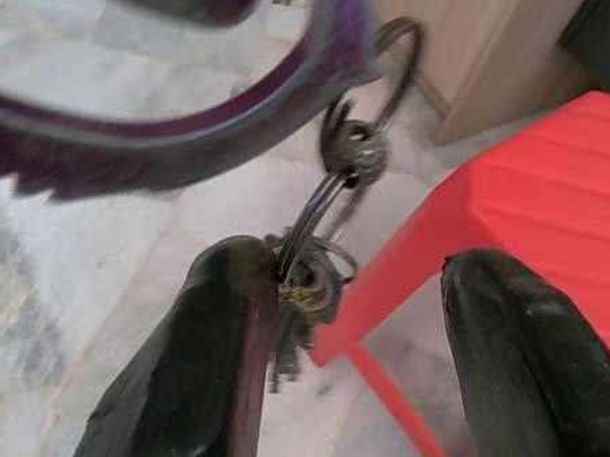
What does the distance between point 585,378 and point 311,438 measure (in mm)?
757

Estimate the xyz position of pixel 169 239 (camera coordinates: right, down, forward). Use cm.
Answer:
(-21.5, 1.8, 88.5)

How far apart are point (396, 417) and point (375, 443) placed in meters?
0.108

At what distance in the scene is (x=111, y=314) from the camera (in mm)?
807

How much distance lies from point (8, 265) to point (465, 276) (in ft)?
2.879

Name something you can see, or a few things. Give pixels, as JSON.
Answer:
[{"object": "key rings", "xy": [341, 202]}]

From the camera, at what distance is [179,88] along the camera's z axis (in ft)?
3.461

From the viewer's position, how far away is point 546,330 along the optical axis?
0.066 metres

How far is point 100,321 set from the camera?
79.9 centimetres

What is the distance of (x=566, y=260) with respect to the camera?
17.41 inches

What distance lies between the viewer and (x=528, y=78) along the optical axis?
1.027 metres

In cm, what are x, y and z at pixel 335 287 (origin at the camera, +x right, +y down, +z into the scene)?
(0.6, 1.1, 9.9)

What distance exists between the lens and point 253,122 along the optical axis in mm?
83

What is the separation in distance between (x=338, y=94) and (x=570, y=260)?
421mm

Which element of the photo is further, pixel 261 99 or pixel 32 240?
pixel 32 240

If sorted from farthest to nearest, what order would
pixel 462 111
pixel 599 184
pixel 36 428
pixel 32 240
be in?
pixel 462 111 → pixel 32 240 → pixel 36 428 → pixel 599 184

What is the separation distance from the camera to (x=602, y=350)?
0.211 ft

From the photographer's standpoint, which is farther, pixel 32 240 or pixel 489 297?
pixel 32 240
